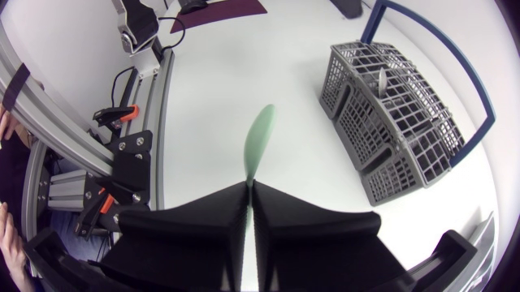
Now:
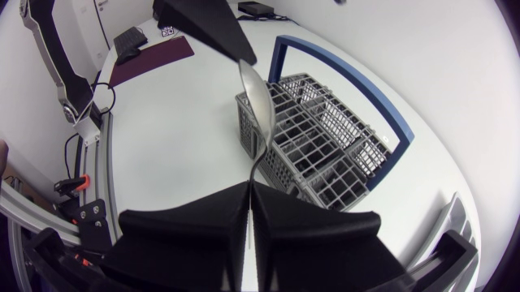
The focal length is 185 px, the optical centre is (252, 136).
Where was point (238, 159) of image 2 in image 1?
[316, 117]
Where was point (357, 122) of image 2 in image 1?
[438, 101]
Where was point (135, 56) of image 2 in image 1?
[202, 7]
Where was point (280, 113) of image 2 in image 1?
[377, 72]
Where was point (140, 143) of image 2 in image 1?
[205, 84]
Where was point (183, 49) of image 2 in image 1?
[254, 6]
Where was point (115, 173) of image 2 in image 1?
[170, 112]
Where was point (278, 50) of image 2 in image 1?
[379, 11]
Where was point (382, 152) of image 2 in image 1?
[457, 136]
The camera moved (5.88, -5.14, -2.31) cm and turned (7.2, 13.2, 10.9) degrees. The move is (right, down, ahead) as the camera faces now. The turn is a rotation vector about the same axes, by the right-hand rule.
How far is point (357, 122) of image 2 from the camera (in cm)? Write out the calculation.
In image 1: (438, 101)
Lens distortion: too large to triangulate
Depth by eye ≈ 24.7 cm
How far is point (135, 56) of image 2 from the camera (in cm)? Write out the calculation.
In image 1: (202, 7)
Lens distortion: too large to triangulate
Depth by eye ≈ 62.4 cm
